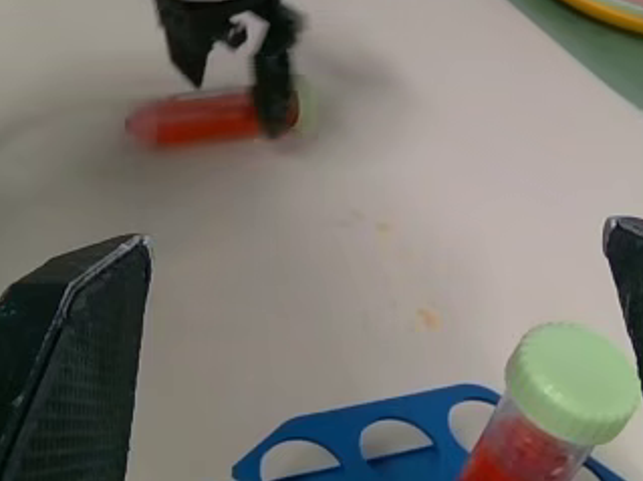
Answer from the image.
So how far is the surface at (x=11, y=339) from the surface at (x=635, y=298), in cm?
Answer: 6.9 centimeters.
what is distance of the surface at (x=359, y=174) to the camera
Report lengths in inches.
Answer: 18.3 inches.
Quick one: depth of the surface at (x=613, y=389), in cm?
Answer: 20.8 centimeters.
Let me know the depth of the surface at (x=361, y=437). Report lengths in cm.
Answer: 28.9 centimeters.
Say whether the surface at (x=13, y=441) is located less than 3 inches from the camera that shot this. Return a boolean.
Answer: True
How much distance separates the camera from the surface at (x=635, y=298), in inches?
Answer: 3.7 inches.
